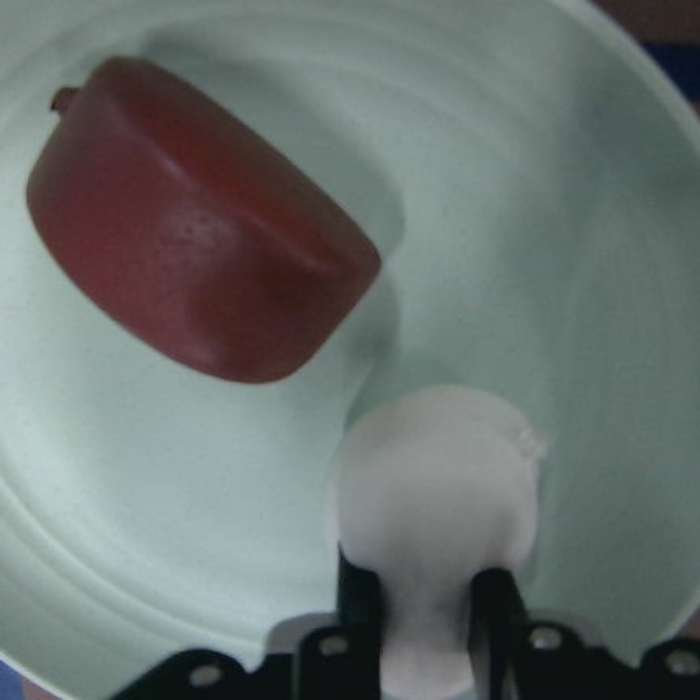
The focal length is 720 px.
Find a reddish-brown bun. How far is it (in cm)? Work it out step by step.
Position in the image: (196, 249)
Edge pixels: (58, 125), (325, 339)
Apparent size = √((325 - 58)² + (339 - 125)²) = 342 px
Real size ≈ 5.8 cm
Depth = focal length · real size / apparent size = 720 · 5.8 / 342 = 12.2 cm
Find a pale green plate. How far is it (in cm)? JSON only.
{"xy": [639, 261], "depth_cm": 13.9}
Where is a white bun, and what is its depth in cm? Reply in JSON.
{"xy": [435, 497], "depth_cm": 13.9}
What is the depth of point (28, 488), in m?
0.183
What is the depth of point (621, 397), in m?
0.155
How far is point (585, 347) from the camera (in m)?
0.154
